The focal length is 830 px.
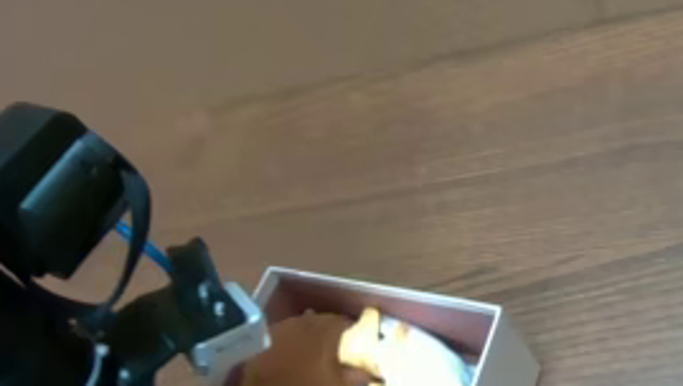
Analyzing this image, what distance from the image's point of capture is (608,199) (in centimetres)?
62.4

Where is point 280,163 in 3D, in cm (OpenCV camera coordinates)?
(-5.5, -2.8, 83.1)

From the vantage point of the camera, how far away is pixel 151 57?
897 mm

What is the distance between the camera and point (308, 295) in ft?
2.048

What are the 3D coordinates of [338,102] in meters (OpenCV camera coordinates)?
(0.001, -0.091, 0.847)

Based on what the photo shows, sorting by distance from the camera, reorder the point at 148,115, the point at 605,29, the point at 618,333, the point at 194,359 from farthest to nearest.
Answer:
the point at 148,115 → the point at 605,29 → the point at 618,333 → the point at 194,359

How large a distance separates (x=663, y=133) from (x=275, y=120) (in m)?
0.404

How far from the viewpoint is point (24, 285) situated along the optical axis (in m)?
0.414

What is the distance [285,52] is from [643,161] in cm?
38.6

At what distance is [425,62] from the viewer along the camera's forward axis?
2.702ft

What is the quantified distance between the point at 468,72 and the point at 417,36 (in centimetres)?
6.1

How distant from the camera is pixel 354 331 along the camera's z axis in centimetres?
58.7

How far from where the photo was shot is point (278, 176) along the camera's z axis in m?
0.823

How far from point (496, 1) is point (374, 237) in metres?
0.244

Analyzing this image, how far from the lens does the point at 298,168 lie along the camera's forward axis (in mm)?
814

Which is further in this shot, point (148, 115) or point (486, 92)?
point (148, 115)

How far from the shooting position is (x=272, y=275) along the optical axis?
0.616 m

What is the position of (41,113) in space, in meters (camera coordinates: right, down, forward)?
(-0.134, -0.037, 0.408)

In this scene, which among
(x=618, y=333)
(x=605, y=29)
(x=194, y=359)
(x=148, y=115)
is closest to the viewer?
(x=194, y=359)

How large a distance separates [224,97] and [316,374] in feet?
1.431

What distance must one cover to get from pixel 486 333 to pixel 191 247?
7.97 inches

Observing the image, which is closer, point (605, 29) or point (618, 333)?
point (618, 333)
